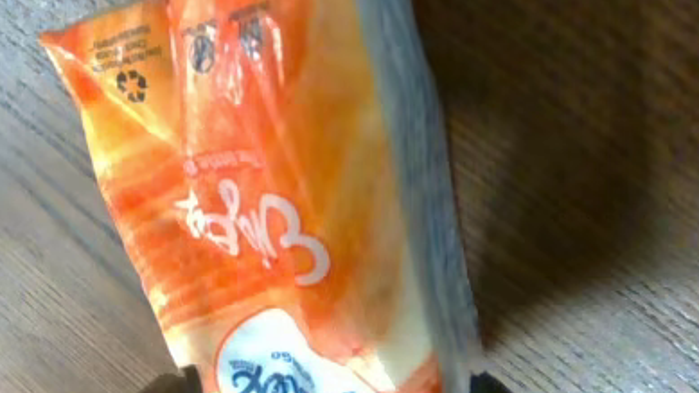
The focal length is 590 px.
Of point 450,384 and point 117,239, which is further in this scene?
point 117,239

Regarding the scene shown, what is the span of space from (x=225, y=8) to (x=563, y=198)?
0.184ft

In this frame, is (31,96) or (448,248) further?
(31,96)

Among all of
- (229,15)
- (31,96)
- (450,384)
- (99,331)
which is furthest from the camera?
(99,331)

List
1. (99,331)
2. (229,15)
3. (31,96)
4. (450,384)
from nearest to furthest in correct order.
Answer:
(229,15) → (450,384) → (31,96) → (99,331)

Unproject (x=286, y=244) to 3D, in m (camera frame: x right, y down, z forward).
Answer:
(-0.008, 0.006, 0.076)

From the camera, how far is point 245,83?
69 millimetres

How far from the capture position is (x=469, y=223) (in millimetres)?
97

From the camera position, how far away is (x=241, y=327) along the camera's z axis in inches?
3.53

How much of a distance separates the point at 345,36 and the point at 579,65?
0.035 m

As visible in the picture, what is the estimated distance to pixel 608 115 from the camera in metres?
0.083

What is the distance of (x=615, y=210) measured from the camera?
0.087 m

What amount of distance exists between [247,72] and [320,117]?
1.0 cm

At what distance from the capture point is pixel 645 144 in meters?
0.082

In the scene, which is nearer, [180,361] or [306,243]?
[306,243]

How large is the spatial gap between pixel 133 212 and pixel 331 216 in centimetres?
3.6

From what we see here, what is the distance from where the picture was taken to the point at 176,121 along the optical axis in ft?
0.257

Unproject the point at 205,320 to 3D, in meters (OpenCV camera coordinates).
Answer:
(-0.023, 0.020, 0.092)

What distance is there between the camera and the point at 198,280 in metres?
0.089

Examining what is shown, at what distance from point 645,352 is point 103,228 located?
0.111m

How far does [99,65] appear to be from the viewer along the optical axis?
80mm

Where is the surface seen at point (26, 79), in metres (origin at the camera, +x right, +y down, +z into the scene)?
(-0.070, -0.025, 0.122)
